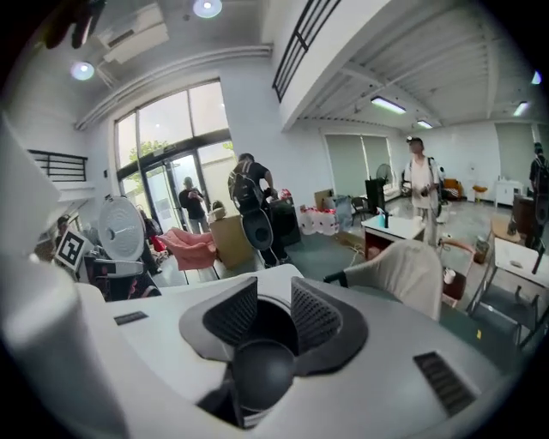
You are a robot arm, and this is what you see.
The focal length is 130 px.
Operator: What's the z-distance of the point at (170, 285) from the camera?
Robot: 1.70 m
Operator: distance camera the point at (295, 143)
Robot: 2.95 m
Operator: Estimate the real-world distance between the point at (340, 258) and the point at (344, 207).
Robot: 1.70 m
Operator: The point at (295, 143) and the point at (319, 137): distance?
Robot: 0.76 m
